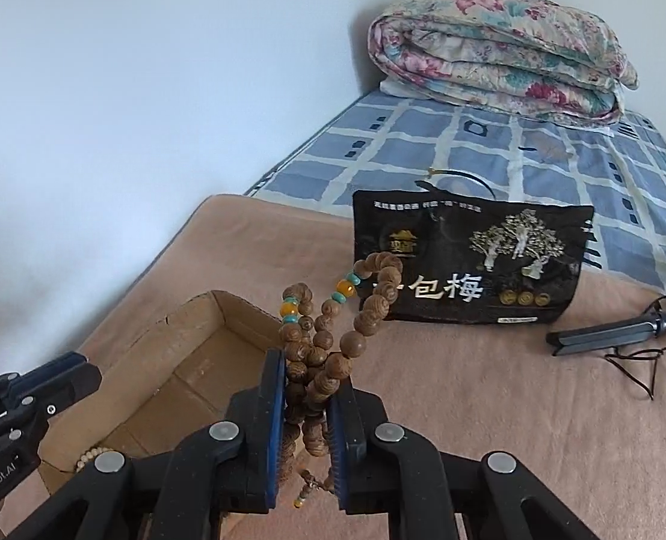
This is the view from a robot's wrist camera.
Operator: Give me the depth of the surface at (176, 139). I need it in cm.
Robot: 48.0cm
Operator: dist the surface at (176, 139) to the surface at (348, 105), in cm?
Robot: 60.9cm
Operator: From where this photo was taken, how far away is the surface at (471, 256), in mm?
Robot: 339mm
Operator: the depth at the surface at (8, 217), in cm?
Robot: 28.2cm
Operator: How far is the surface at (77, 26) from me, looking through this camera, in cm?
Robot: 27.7cm
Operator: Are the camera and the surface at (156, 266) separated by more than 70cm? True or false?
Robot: false
